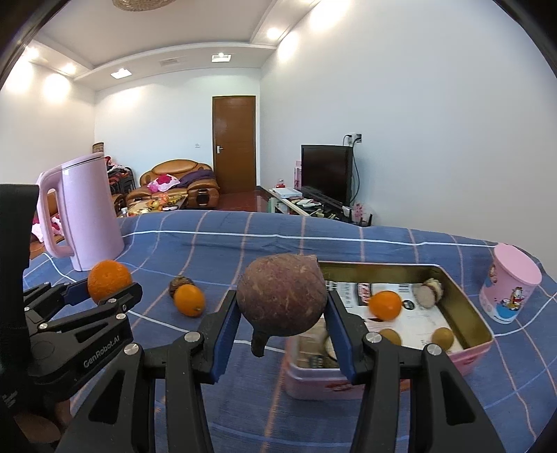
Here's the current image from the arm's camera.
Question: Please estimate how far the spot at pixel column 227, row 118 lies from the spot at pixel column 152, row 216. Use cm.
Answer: 413.5

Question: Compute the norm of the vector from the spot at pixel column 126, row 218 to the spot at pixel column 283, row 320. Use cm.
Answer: 51.2

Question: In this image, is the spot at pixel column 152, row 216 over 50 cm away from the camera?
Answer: No

